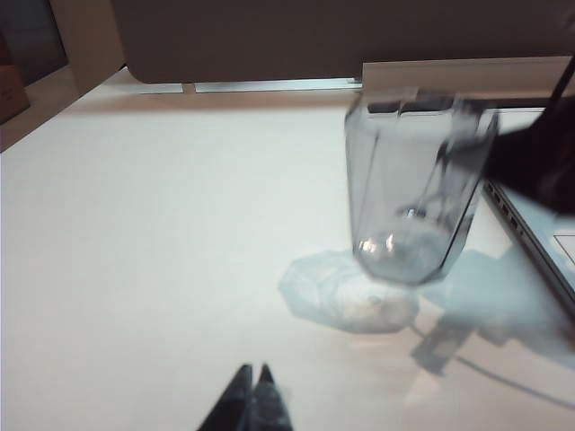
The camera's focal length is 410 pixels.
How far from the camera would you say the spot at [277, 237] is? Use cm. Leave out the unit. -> 38.5
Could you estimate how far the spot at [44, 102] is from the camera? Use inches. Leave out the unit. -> 113.6
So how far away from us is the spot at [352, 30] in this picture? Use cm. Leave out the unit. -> 69.5
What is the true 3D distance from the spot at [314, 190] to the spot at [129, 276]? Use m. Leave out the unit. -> 0.210
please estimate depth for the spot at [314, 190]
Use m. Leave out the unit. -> 0.455
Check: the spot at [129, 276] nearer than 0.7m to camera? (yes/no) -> Yes.
